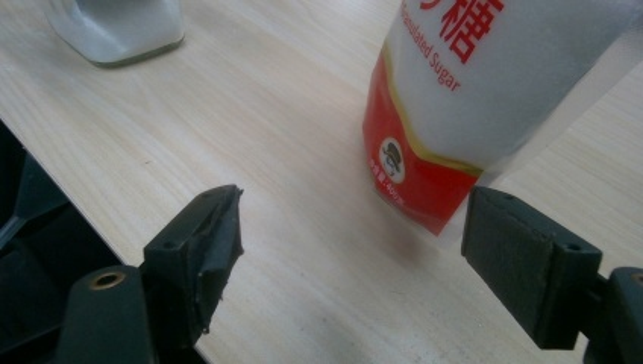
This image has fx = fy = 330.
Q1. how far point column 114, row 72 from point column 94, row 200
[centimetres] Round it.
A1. 10 centimetres

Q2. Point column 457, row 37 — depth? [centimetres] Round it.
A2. 11 centimetres

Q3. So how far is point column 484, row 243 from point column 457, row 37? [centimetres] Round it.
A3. 7 centimetres

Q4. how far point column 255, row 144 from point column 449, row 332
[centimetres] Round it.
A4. 14 centimetres

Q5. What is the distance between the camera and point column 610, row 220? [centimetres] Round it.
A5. 22 centimetres

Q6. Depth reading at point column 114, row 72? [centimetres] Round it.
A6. 22 centimetres

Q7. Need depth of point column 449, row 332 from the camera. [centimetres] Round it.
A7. 15 centimetres

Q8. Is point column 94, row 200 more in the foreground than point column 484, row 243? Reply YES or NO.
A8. NO

